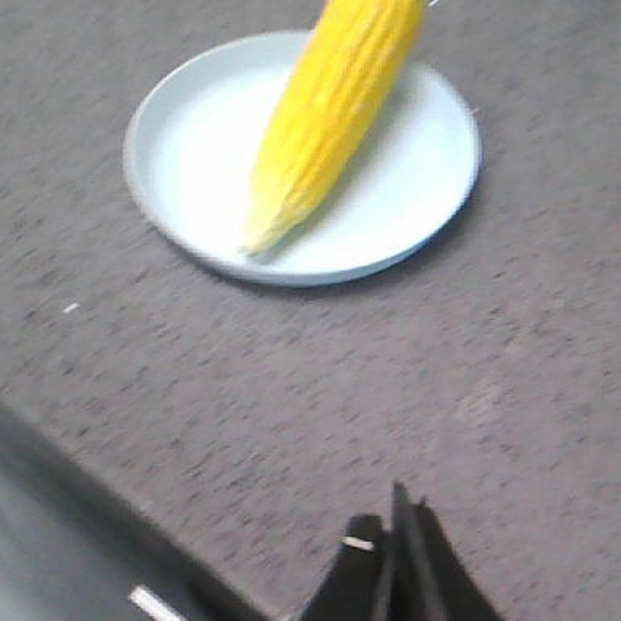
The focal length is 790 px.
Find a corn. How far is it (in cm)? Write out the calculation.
Pixel: (363, 38)
Edges: (282, 95), (364, 135)
Span in the image = sqrt((364 - 282)^2 + (135 - 95)^2) = 91 px
Actual span: about 4.7 cm
Depth = focal length * actual span / span in the image = 790 * 4.7 / 91 = 40.8 cm
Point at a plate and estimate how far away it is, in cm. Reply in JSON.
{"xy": [194, 131], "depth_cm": 45.2}
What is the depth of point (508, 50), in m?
0.53
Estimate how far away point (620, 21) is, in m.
0.55
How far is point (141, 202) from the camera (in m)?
0.40
